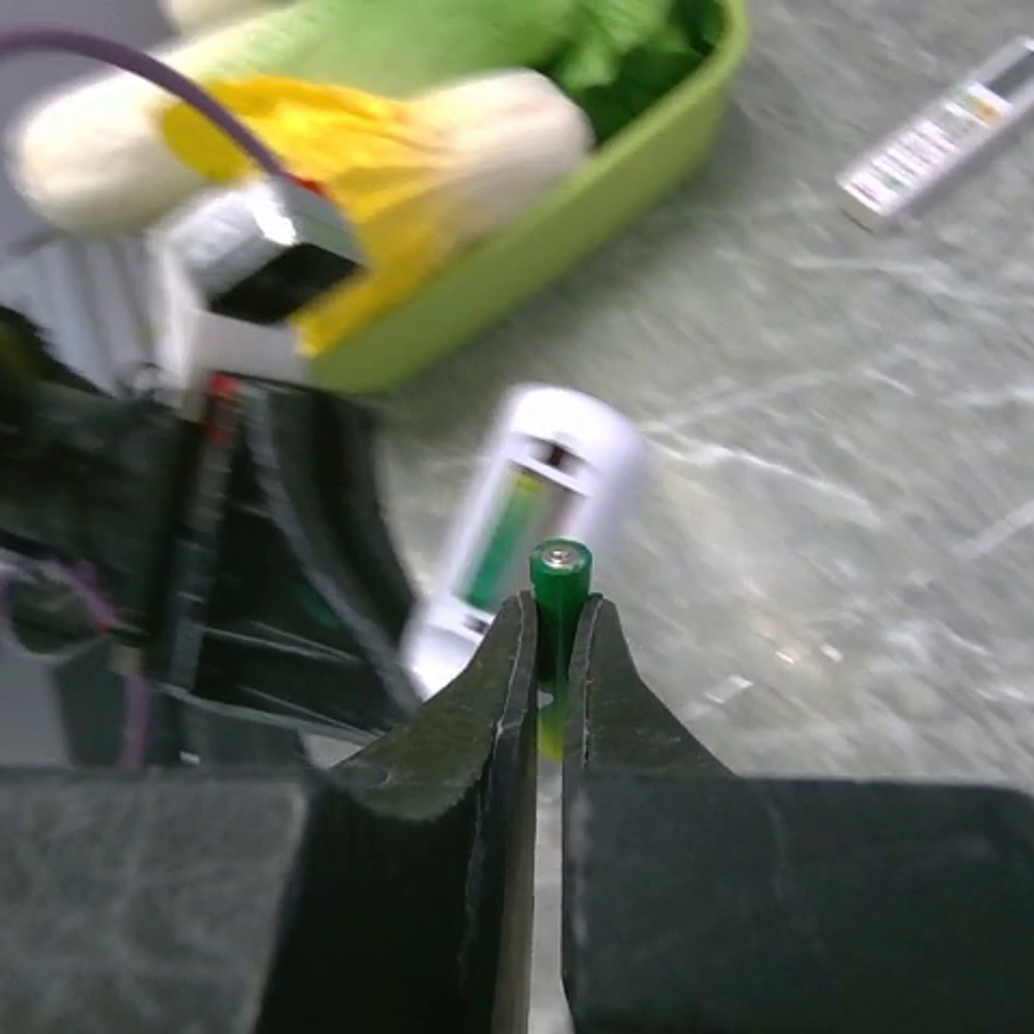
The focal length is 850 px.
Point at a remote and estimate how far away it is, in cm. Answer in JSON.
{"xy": [1019, 80], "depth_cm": 48.5}
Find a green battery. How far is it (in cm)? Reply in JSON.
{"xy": [561, 561], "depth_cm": 13.7}
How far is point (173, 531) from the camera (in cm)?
25.4
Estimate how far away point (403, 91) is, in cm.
43.5
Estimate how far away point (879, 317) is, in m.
0.47
